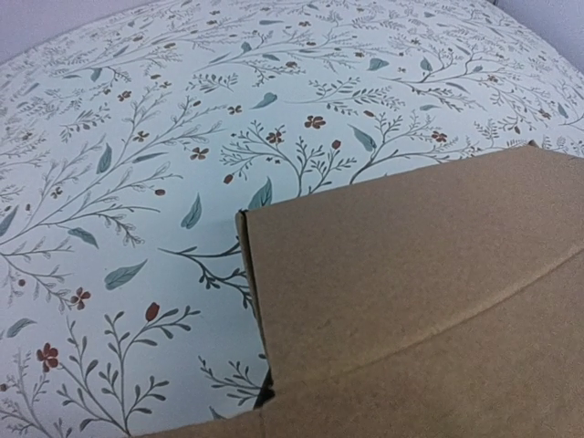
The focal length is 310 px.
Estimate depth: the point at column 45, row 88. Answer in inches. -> 12.0 inches or so.
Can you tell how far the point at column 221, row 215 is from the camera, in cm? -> Somewhere near 19.4 centimeters.
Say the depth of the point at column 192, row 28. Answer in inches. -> Close to 13.9 inches.
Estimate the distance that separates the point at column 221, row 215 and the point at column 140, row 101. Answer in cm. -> Roughly 16.5 centimeters.
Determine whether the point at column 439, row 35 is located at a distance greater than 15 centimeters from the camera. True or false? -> True
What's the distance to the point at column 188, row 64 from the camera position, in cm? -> Close to 29.7 centimeters.
